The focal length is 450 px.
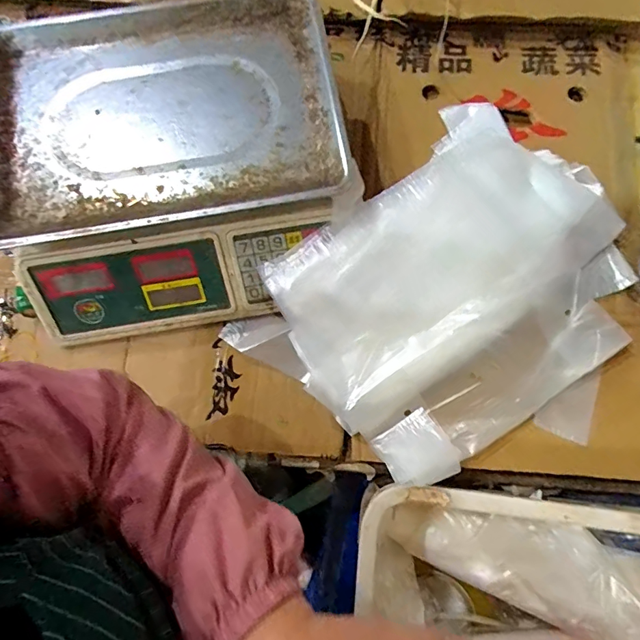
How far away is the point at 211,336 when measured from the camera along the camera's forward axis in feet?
1.575

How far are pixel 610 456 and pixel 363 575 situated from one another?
289mm

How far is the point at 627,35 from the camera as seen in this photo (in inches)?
22.42

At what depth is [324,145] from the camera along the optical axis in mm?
430

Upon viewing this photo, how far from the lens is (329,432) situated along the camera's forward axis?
1.521ft

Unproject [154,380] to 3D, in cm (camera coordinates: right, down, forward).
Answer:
(-17.2, 6.4, 46.6)

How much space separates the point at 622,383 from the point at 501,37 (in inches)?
17.57

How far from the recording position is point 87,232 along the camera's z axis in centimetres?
39.7

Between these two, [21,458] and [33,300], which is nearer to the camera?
[21,458]

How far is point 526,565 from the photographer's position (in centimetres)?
38.4

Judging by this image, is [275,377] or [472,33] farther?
[472,33]

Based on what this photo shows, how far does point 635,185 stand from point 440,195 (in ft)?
0.865

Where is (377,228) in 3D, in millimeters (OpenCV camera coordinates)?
(56, -89, 438)

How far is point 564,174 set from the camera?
18.98 inches

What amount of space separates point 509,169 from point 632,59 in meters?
0.274

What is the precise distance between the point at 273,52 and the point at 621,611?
23.80 inches

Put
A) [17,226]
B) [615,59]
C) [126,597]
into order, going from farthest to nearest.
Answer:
[615,59], [17,226], [126,597]

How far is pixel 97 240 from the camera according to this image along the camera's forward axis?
408mm

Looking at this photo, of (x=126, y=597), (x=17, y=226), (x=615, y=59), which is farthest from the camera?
(x=615, y=59)

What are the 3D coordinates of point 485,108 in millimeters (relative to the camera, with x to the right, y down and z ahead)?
(198, -251, 539)

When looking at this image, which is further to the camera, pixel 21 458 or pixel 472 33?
pixel 472 33

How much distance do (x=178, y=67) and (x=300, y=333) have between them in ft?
0.988

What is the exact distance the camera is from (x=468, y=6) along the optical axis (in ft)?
1.854
